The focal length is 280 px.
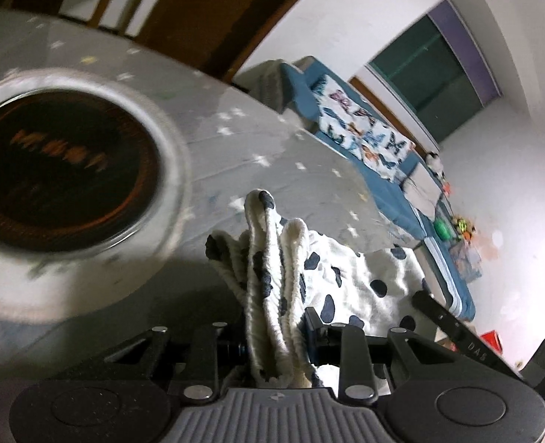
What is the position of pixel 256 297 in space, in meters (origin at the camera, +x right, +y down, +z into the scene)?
(-0.007, 0.032, 0.113)

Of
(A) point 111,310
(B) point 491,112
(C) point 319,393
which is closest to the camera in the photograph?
(C) point 319,393

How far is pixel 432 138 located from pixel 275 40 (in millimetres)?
2387

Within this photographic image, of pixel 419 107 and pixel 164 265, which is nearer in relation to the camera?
pixel 164 265

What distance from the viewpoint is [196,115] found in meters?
0.37

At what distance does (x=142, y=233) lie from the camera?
0.703 ft

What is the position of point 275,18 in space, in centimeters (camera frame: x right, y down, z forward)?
(1.1, -148.9, 161.0)

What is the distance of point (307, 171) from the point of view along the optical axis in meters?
0.49

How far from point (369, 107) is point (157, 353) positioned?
2.47 m

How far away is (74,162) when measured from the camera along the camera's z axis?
0.672 feet

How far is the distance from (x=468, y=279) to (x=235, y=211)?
9.908ft

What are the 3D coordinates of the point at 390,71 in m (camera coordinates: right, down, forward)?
(1.291, -1.712, 2.566)

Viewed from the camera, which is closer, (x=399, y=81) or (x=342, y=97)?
(x=342, y=97)

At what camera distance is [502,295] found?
204.3cm

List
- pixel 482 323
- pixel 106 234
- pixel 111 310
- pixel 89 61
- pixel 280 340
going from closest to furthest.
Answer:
pixel 280 340
pixel 111 310
pixel 106 234
pixel 89 61
pixel 482 323

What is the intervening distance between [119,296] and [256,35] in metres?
2.13

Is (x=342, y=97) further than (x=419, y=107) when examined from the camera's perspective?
No

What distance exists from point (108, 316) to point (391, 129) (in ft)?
8.18

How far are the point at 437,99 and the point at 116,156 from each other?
3692 millimetres

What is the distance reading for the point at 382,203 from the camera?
195.1cm

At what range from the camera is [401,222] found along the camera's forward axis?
213.6 cm

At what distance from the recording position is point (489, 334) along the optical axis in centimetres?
188.2

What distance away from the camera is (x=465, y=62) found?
2.32m
